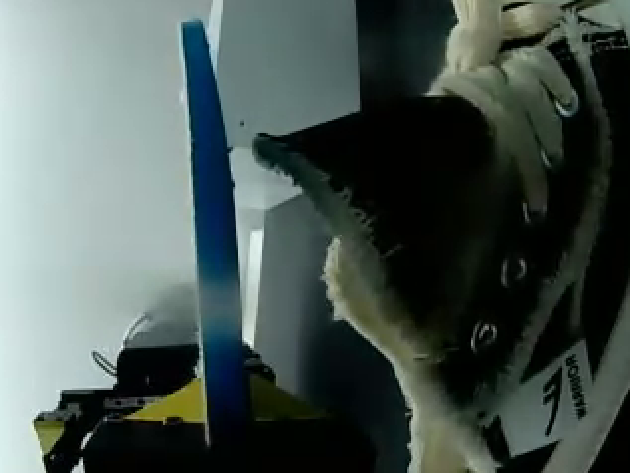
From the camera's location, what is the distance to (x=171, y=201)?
1.506 meters

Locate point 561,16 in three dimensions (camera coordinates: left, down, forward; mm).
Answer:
(-83, -67, 104)

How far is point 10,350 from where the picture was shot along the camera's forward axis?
1316 mm

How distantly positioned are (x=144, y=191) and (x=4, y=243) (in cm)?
61.5

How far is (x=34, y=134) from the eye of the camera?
1.326m

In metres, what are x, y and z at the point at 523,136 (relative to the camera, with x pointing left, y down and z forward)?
(-0.058, -0.026, 0.102)

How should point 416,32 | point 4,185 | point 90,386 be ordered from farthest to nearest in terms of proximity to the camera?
point 90,386, point 4,185, point 416,32

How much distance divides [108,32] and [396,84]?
1532 mm

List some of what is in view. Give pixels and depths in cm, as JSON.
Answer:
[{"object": "insole", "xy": [213, 255], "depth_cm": 8.3}, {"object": "sneaker", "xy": [531, 273], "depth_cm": 10.2}]

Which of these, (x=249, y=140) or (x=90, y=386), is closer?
(x=249, y=140)

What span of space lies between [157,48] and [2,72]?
2.213 ft

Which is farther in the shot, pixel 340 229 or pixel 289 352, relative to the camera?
pixel 289 352

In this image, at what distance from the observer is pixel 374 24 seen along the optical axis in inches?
14.16

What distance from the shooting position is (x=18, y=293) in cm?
132.9

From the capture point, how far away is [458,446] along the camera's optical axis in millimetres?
107

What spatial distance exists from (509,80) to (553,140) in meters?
0.021

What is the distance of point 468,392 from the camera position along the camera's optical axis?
101 mm

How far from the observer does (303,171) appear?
0.316 ft
